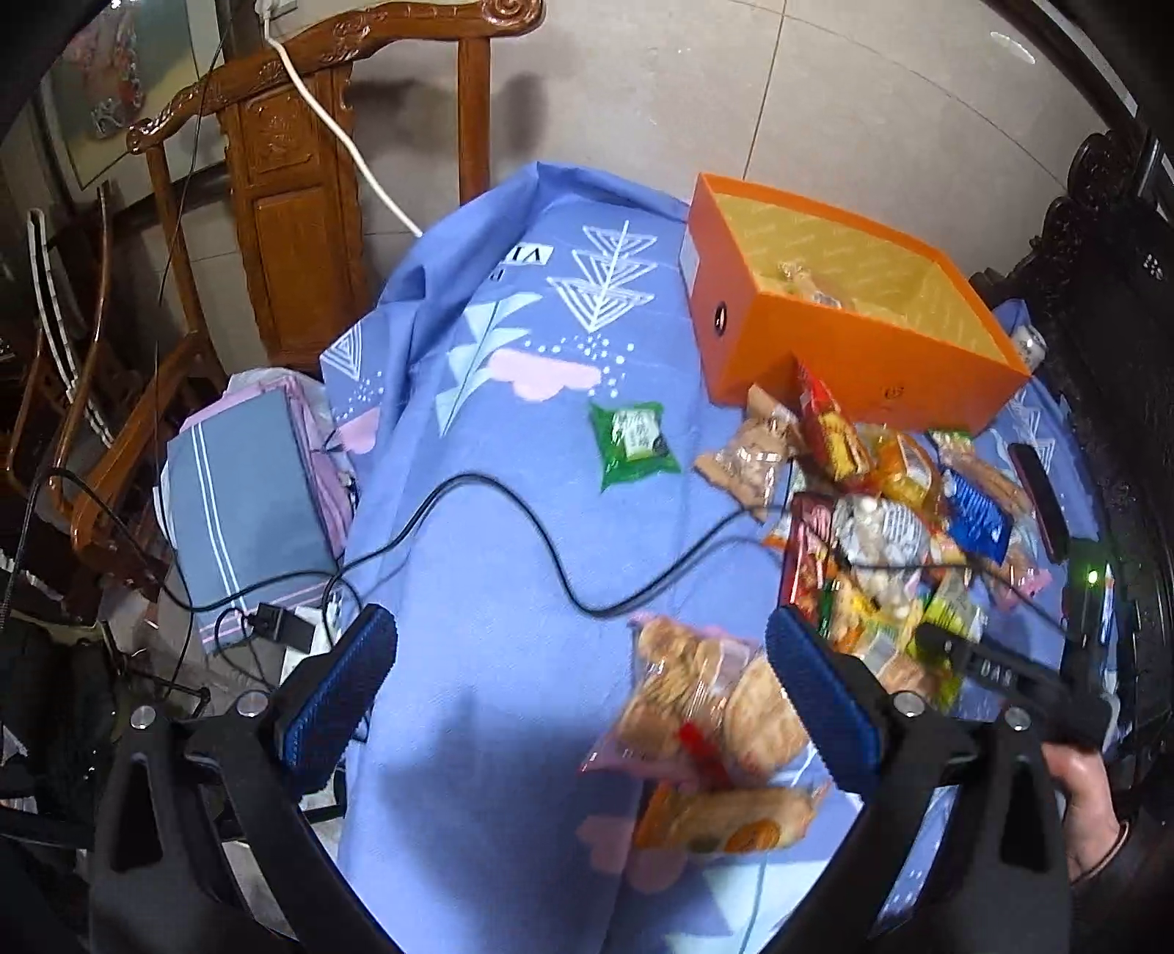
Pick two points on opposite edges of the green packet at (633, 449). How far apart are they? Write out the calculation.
Real span ≈ 5.1 cm
Edges: (623, 406), (641, 480)
Span in pixels = √((641 - 623)² + (480 - 406)²) = 76 px
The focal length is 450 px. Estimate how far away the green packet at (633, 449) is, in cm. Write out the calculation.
Distance from the camera = focal length × real span / span in pixels = 450 × 5.1 / 76 = 30.2 cm
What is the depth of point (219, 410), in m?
0.46
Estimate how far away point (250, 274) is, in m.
0.47
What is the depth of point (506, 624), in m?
0.26
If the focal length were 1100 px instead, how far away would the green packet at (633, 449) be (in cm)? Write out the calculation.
Distance from the camera = focal length × real span / span in pixels = 1100 × 5.1 / 76 = 73.8 cm
